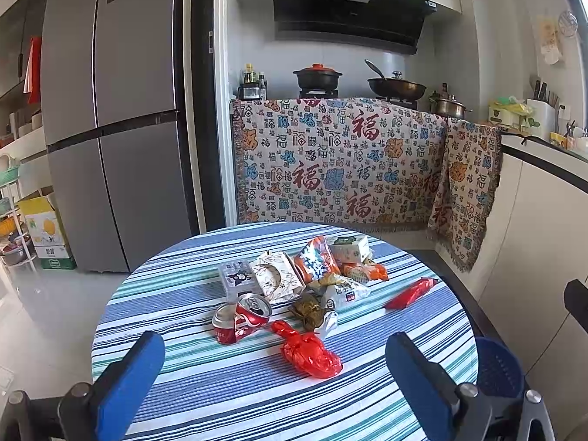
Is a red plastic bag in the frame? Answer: Yes
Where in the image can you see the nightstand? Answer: Not in this picture
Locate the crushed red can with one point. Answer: 241,317
